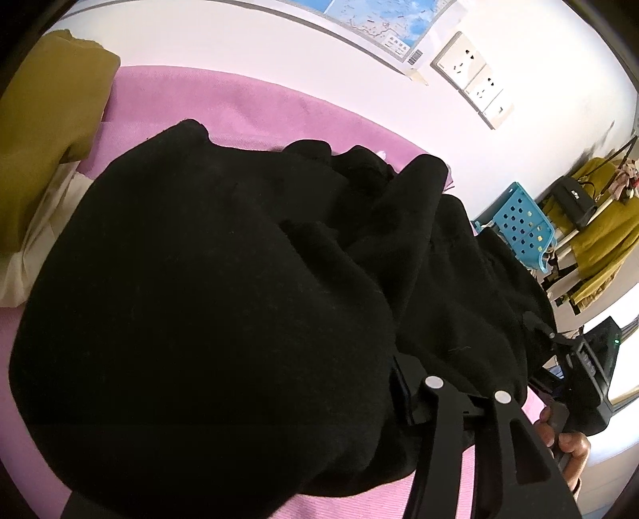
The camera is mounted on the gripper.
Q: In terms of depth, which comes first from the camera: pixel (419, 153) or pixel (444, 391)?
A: pixel (444, 391)
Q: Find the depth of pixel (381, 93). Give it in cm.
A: approx. 27.1cm
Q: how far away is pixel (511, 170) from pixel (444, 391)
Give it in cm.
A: approx. 75.9cm
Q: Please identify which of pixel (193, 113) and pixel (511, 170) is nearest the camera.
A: pixel (193, 113)
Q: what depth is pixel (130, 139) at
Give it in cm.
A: approx. 17.8cm
